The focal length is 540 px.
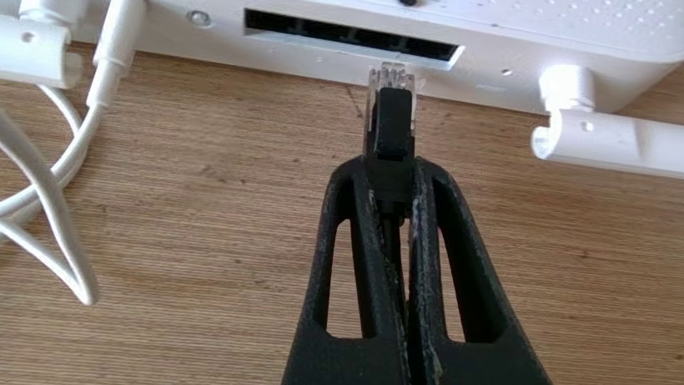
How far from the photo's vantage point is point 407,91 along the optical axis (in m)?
0.123

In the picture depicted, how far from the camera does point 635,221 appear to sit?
163 millimetres

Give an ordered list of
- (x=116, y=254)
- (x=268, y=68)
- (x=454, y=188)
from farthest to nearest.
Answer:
(x=268, y=68) > (x=116, y=254) > (x=454, y=188)

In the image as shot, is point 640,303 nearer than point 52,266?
No

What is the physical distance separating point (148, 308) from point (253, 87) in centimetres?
6.8

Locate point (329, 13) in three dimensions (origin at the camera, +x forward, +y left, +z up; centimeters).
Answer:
(13.4, 0.3, 4.4)

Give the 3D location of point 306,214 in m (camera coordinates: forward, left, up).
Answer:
(0.147, 0.009, -0.006)

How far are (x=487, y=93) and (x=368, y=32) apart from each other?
0.040 m

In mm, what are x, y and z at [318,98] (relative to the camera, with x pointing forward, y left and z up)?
(160, 7, 28)

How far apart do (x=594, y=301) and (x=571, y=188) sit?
3.4 cm

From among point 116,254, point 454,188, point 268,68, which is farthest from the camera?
point 268,68

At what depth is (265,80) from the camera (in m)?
0.159

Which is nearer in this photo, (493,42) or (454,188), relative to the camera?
(454,188)

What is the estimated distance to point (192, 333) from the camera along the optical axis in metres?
0.131

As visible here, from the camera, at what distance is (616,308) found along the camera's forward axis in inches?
6.00

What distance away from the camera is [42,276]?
0.130 metres

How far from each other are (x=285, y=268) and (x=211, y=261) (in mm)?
19

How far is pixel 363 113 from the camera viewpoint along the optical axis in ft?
0.527

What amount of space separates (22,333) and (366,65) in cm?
11.0

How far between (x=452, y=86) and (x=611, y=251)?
6.7cm

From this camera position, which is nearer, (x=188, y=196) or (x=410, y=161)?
(x=410, y=161)

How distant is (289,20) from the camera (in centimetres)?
14.6

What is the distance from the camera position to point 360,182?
0.114 m
